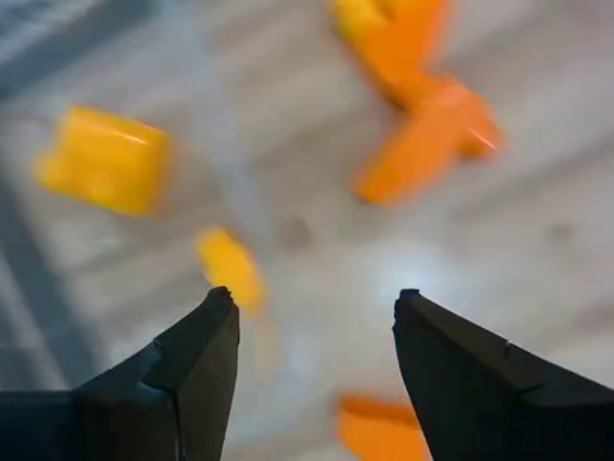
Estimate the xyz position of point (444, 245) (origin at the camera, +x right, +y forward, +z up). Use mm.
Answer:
(100, 309, -11)

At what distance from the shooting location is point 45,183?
0.849ft

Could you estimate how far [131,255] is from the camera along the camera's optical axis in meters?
0.317

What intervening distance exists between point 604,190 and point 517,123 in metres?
0.077

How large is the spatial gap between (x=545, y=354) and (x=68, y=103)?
40.7 centimetres

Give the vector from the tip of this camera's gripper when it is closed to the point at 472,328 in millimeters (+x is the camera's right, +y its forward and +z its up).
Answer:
(29, -28, 1)

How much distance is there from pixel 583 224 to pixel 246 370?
0.884ft

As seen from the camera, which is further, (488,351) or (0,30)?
(0,30)

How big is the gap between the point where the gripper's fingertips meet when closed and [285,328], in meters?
0.215

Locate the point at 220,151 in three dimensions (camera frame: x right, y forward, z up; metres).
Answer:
(-0.066, 0.310, 0.059)

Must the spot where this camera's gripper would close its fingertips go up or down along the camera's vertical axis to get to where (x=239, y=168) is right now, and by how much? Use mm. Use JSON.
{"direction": "up", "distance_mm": 67}

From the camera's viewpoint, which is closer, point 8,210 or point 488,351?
point 488,351

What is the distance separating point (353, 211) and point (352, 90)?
0.289 feet

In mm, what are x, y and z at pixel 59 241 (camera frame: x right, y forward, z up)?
(-199, 319, -9)

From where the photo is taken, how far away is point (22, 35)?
1.006ft

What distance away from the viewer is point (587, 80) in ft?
0.982

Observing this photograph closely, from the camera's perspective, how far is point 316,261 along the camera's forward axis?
1.027ft

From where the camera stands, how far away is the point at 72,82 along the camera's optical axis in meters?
0.309

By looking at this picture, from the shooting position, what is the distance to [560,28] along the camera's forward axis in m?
0.297

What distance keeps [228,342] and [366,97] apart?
0.835ft

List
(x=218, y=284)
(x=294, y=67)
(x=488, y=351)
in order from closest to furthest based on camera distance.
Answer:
(x=488, y=351), (x=218, y=284), (x=294, y=67)

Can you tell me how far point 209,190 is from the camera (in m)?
0.312

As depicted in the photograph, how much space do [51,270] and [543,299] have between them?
1.240 ft

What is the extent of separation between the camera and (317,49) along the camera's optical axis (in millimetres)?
303

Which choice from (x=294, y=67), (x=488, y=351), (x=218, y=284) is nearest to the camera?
(x=488, y=351)

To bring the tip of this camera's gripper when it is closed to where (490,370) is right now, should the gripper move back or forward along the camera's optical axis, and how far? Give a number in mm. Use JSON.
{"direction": "back", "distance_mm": 44}

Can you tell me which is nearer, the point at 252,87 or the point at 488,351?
the point at 488,351
